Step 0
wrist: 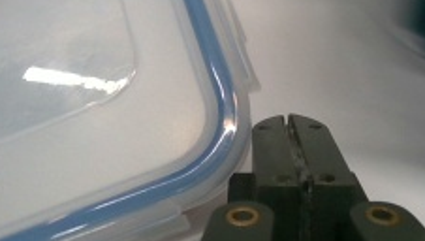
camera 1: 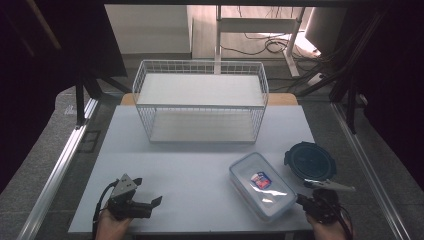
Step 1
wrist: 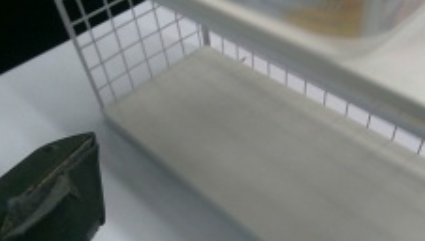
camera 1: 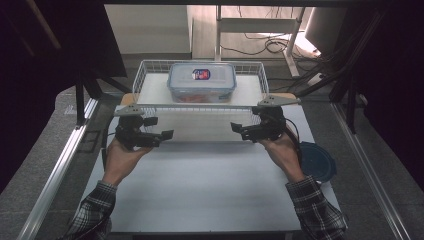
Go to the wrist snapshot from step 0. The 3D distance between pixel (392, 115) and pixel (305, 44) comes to forty-six millimetres.
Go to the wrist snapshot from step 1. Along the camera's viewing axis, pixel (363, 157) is three hundred fifty-one millimetres out.
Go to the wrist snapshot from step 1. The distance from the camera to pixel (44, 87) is five hundred ten millimetres.
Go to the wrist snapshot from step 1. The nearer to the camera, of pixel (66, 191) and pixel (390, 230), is pixel (66, 191).
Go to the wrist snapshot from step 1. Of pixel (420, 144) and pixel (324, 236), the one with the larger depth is pixel (420, 144).
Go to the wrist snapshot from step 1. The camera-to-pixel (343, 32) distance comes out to one hundred fifty-six millimetres.
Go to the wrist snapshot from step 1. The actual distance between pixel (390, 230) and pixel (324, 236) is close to fifty millimetres.
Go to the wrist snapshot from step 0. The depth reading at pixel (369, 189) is one hundred thirty-nine millimetres.
